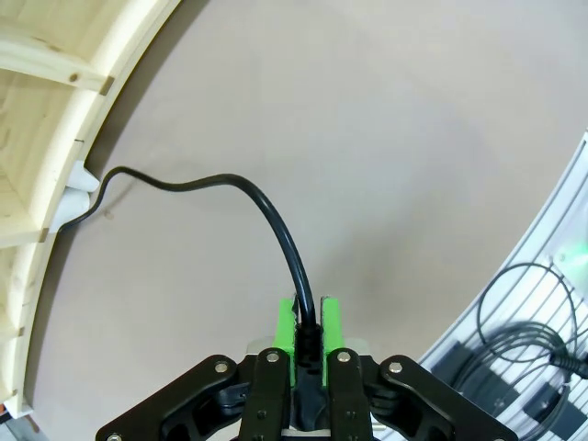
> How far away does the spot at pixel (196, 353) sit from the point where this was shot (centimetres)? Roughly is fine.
34 centimetres
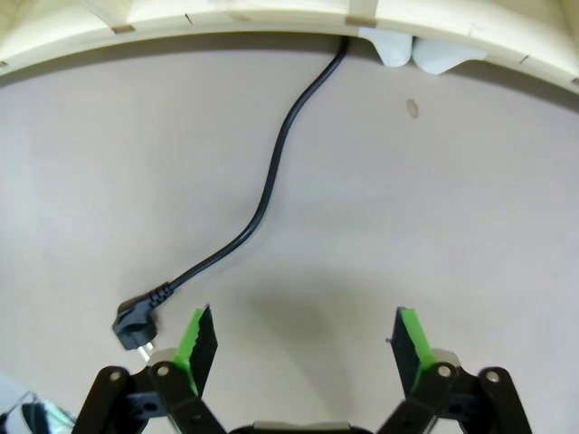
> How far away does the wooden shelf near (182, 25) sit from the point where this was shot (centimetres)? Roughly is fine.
21 centimetres
